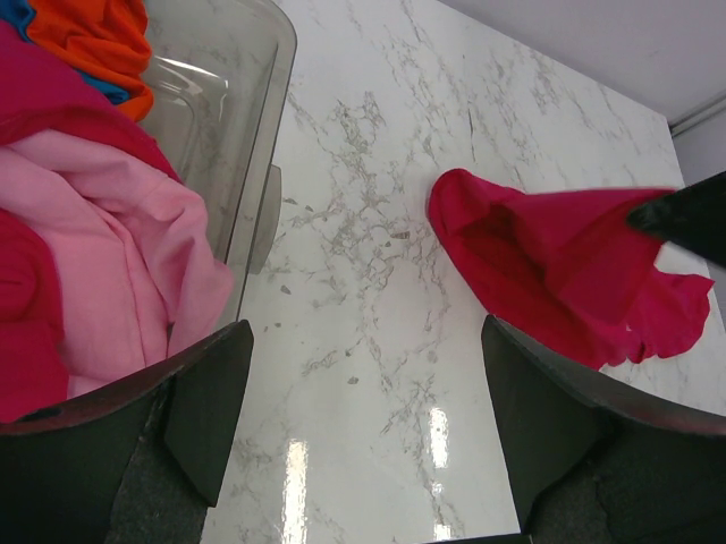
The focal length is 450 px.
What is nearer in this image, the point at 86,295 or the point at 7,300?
the point at 7,300

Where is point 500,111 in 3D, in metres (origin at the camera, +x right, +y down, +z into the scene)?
(0.191, -0.236, 0.640)

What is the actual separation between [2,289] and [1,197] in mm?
56

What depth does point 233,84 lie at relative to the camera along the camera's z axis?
45.0 centimetres

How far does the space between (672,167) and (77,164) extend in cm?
95.3

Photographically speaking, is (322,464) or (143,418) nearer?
(143,418)

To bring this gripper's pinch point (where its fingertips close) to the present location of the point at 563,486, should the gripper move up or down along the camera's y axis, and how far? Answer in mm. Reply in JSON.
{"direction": "down", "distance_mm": 24}

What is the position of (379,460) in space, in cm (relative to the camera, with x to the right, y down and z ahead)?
(0.9, 16.8, 39.9)

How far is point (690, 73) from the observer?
0.795 meters

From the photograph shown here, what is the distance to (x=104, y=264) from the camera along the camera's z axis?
29.6 cm

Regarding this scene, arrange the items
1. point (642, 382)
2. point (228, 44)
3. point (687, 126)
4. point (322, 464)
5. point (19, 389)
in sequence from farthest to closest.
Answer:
point (687, 126) > point (642, 382) > point (228, 44) > point (322, 464) > point (19, 389)

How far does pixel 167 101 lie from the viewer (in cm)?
41.2

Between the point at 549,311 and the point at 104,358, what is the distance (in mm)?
438

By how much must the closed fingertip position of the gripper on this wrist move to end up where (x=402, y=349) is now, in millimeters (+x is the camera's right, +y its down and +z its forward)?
(34, 57, 295)

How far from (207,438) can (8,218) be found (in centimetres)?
25.3

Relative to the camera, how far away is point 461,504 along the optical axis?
0.421 metres

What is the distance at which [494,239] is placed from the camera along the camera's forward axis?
1.646ft

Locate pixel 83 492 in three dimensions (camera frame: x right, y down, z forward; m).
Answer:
(-0.041, 0.031, 0.063)

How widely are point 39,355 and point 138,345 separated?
0.056 m

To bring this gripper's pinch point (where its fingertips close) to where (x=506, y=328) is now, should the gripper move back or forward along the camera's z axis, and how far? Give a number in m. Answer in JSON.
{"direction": "back", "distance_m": 0.019}

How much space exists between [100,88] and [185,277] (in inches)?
6.03

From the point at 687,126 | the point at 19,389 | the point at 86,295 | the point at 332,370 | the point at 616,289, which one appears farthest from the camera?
the point at 687,126

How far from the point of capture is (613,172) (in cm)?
72.8

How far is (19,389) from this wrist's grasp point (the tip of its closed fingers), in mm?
220

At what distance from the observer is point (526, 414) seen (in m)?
0.107

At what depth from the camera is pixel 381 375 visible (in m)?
0.425

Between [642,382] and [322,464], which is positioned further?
[642,382]
